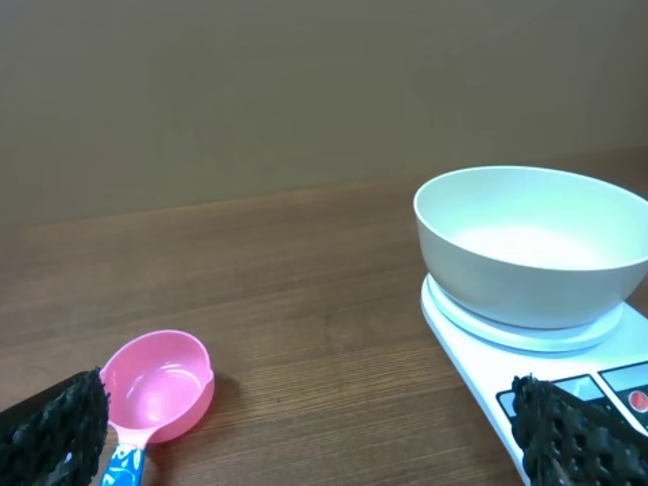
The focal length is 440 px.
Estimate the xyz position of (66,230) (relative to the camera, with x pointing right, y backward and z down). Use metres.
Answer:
(-0.333, -0.562, -0.017)

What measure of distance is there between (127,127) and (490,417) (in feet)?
1.693

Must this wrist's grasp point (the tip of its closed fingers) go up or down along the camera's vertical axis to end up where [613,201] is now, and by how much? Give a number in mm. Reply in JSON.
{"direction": "up", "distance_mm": 66}

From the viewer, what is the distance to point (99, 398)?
9.3cm

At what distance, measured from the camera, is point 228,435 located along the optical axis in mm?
286

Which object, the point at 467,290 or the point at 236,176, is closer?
the point at 467,290

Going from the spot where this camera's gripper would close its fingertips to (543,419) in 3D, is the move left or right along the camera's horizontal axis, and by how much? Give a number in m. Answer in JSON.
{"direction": "right", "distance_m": 0.046}

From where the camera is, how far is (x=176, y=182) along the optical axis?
59.4 cm

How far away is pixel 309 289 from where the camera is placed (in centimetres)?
42.2

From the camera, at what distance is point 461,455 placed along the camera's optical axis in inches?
10.43

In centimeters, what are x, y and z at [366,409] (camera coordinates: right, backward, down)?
(2.9, -29.8, 11.4)

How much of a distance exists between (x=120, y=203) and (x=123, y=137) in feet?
0.301

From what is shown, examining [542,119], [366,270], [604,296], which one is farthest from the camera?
[542,119]

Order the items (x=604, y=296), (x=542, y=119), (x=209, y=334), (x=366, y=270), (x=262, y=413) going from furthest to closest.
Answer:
1. (x=542, y=119)
2. (x=366, y=270)
3. (x=209, y=334)
4. (x=262, y=413)
5. (x=604, y=296)

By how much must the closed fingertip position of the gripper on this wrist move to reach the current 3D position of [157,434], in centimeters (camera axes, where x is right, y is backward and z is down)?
(-9.9, -16.7, 8.1)

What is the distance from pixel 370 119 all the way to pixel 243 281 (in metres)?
0.300

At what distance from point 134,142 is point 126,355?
348mm

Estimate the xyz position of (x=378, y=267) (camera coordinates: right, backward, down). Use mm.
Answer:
(55, -445, 25)

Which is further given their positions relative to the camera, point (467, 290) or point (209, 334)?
point (209, 334)

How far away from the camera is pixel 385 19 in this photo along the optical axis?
541mm

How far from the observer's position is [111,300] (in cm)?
42.2

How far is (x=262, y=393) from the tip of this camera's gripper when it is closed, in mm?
236

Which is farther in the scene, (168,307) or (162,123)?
(162,123)

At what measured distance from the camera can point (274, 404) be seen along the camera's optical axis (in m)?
0.306

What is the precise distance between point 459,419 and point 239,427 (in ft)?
0.479

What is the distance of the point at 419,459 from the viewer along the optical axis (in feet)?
0.868

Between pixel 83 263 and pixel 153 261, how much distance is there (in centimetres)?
8.1
